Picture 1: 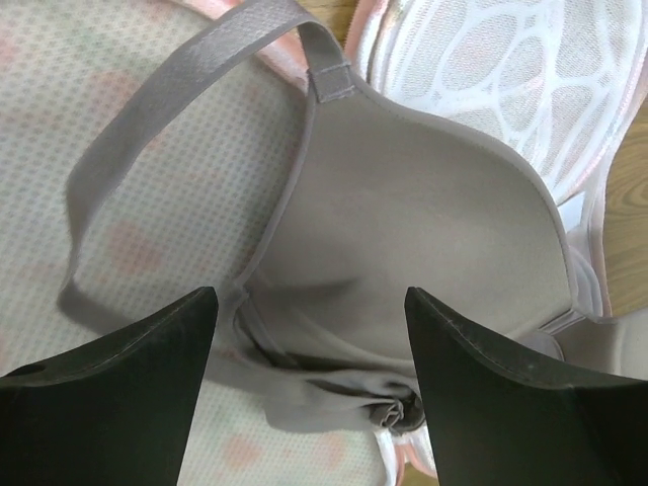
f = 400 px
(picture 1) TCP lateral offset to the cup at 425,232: Right 5 cm
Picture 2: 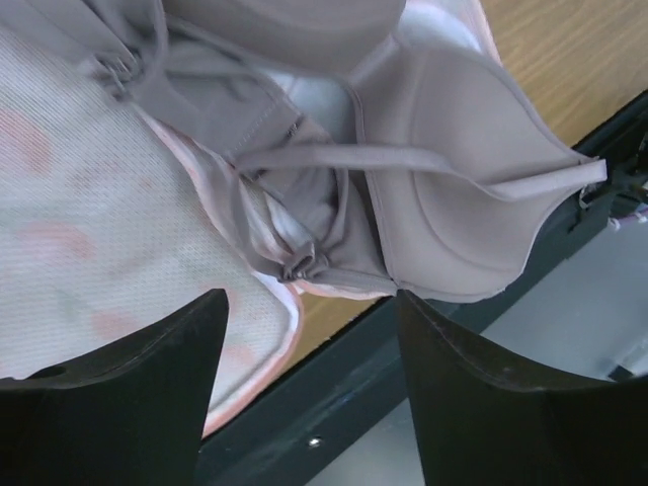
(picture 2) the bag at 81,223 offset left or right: Left 10 cm
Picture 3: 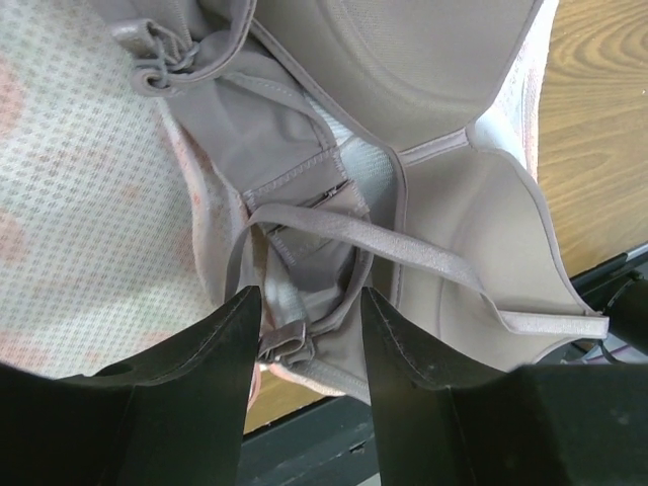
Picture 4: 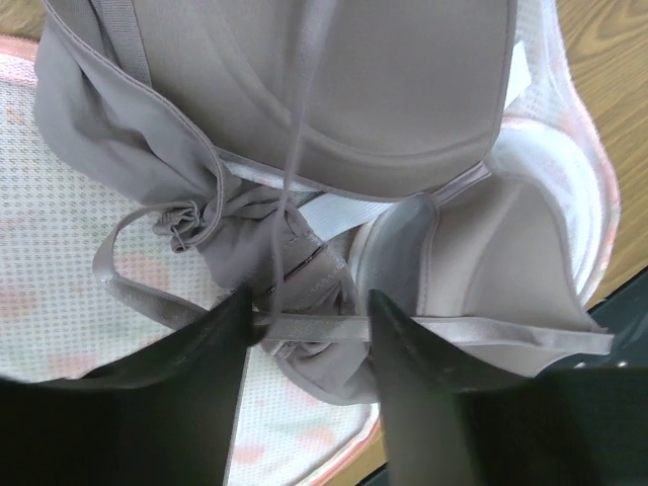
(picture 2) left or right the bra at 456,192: Right
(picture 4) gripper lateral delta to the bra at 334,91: Right 1 cm
